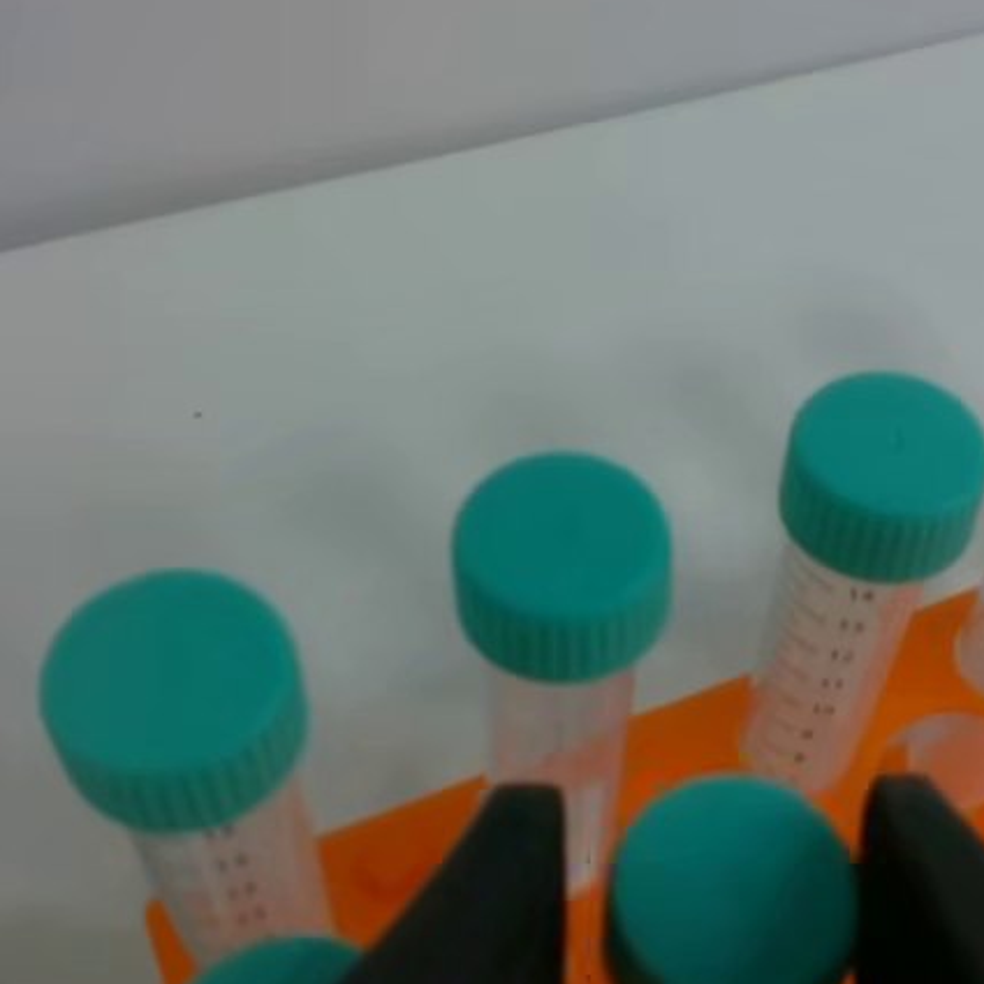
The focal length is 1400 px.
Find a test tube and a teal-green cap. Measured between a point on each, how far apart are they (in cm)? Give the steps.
Test tube: at (883, 485), depth ≈ 13.9 cm
Teal-green cap: at (172, 691), depth ≈ 11.9 cm
Gap across the image ≈ 6.6 cm
Depth gap = 13.9 - 11.9 = 2.0 cm
Distance = √(gap across the image² + depth gap²) = √(6.6² + 2.0²) = 6.9 cm
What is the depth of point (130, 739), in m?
0.12
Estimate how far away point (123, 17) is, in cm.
29.8
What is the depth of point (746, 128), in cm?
38.0
